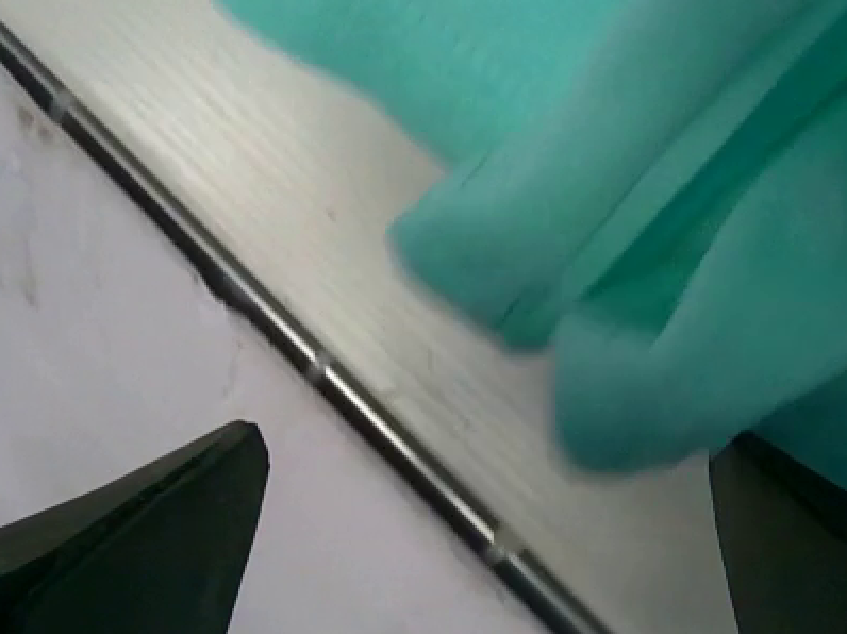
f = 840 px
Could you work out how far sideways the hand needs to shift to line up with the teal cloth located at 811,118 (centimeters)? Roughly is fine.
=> 5 centimeters to the right
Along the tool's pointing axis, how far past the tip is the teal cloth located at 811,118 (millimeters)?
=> 14 millimeters
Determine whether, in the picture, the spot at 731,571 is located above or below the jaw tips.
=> below
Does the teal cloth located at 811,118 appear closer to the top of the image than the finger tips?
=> yes
